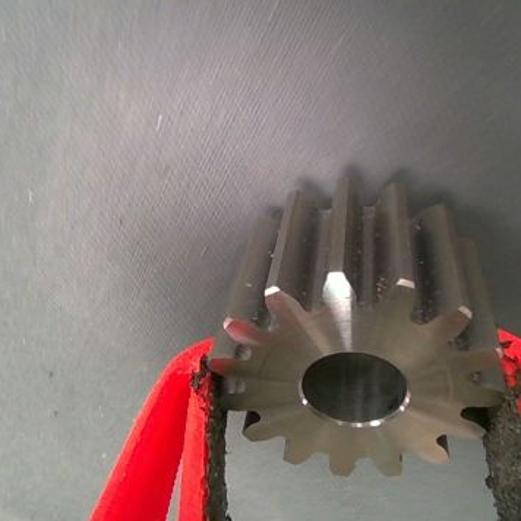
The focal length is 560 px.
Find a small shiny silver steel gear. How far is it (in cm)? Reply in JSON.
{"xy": [357, 349], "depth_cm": 7.5}
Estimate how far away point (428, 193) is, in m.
0.09
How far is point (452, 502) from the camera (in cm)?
13.9
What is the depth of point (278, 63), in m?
0.09
